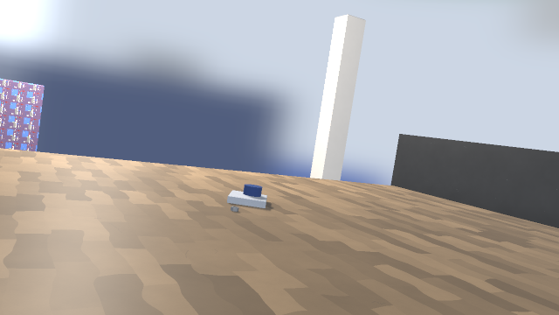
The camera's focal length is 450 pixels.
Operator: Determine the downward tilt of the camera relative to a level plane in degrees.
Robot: 3
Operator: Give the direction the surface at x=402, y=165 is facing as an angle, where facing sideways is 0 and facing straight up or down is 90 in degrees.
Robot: 0
